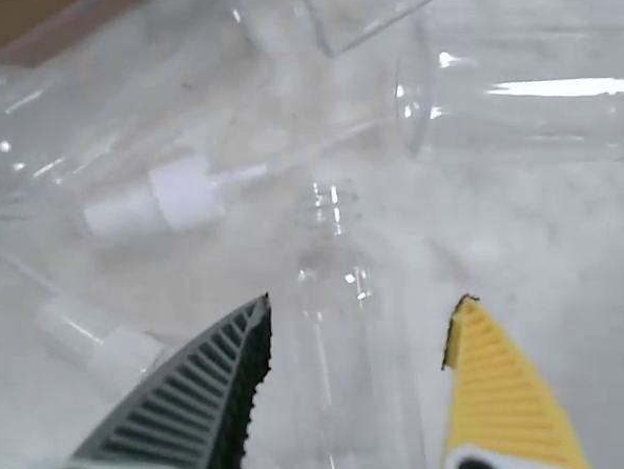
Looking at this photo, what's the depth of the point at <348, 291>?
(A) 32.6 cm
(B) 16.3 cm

B

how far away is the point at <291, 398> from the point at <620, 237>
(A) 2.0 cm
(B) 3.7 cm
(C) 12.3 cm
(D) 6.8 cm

C

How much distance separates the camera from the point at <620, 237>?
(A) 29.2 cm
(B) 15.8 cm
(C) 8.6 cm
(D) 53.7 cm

B

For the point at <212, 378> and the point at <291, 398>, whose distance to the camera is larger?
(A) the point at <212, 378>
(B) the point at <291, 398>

B

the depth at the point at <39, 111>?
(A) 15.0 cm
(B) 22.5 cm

A

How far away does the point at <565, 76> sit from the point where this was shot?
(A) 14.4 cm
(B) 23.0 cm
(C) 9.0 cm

A

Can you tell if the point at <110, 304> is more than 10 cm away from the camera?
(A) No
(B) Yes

B

